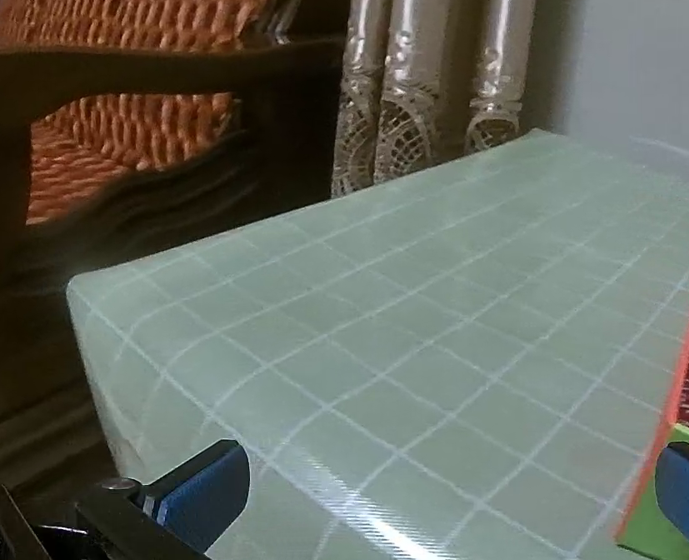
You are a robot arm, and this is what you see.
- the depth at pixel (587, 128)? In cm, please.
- About 68.8 cm.
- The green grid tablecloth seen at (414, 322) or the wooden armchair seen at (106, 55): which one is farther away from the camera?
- The wooden armchair.
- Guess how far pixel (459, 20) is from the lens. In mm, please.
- About 658 mm.
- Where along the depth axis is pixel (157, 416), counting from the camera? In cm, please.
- About 27.3 cm.
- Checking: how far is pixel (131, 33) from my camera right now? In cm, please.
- About 98.6 cm.
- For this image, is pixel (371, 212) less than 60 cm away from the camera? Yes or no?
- Yes.
